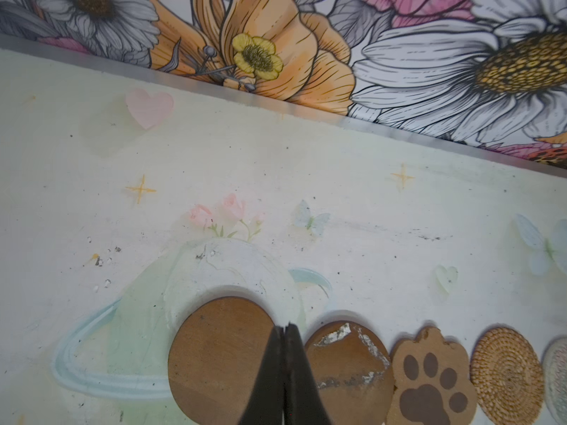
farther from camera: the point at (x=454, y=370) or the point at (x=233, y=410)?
point at (x=454, y=370)

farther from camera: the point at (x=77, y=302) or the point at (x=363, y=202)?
point at (x=363, y=202)

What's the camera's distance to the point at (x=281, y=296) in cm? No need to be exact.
27

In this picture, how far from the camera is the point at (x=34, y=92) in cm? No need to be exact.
26

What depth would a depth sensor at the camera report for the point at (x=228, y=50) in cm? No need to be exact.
27

